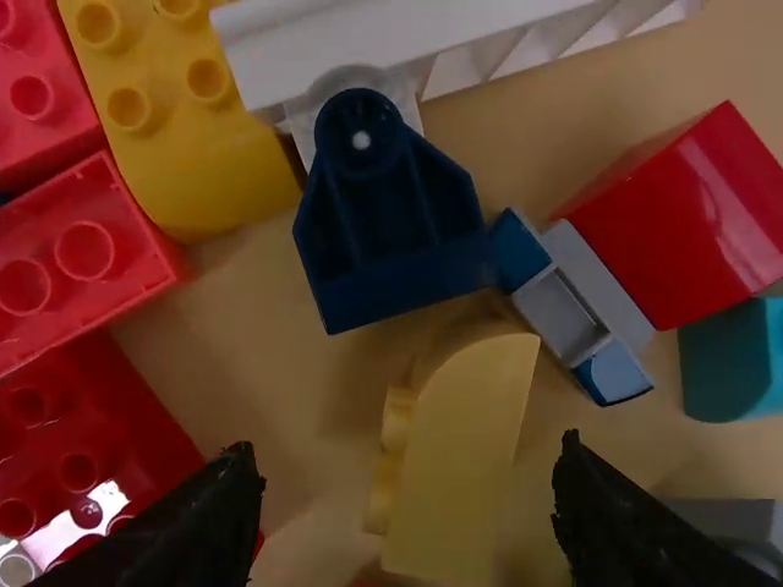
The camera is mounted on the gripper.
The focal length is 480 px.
approach-axis distance from the jaw tips to the yellow studded block seen at (182, 136) - 3 cm
the pale yellow curved block seen at (460, 459) sideways correction - Right by 1 cm
in-plane offset from the tool axis to the yellow studded block seen at (182, 136) - Left by 4 cm and up by 6 cm
estimated depth of the pale yellow curved block seen at (460, 459) - 9 cm
